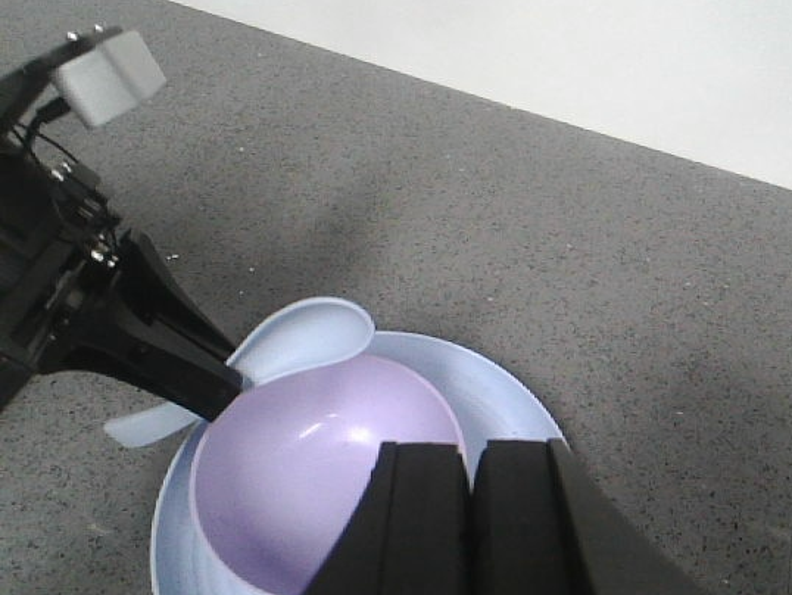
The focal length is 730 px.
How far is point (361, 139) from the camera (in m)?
0.608
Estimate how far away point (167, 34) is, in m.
0.676
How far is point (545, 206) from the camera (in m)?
0.576
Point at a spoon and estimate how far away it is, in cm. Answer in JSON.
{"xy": [315, 332], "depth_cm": 35.4}
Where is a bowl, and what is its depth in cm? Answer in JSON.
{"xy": [283, 463], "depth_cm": 39.7}
